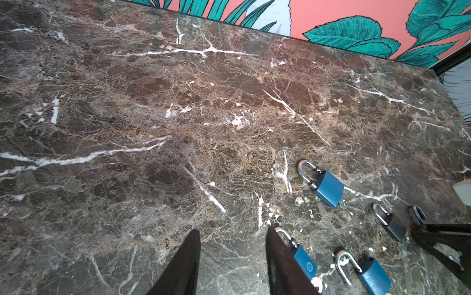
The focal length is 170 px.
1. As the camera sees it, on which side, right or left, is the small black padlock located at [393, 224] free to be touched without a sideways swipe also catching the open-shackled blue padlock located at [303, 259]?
right
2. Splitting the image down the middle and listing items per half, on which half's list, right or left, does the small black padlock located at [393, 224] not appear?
left
